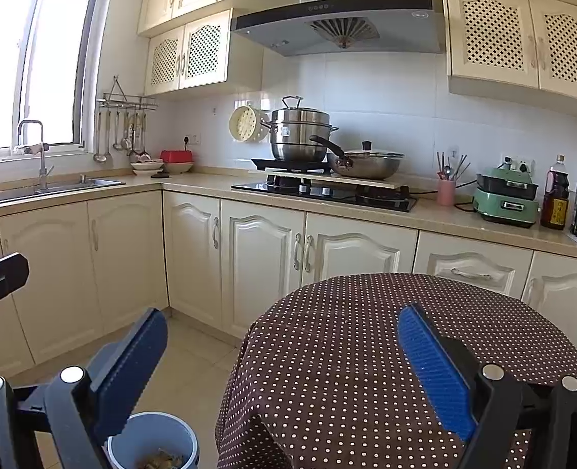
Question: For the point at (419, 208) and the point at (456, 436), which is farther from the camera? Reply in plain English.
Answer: The point at (419, 208) is further away.

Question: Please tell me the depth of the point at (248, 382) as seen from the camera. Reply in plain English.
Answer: 0.36 m, roughly.

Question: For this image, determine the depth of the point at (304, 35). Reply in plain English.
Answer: That's 1.28 m.

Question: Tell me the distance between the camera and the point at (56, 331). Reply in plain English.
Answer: 1.05 m or so.

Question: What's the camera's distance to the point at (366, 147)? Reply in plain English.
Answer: The depth is 1.25 m.

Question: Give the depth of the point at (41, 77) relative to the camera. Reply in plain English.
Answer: Somewhere near 1.24 m.

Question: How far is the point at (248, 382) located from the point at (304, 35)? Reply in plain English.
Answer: Best guess: 1.46 m.

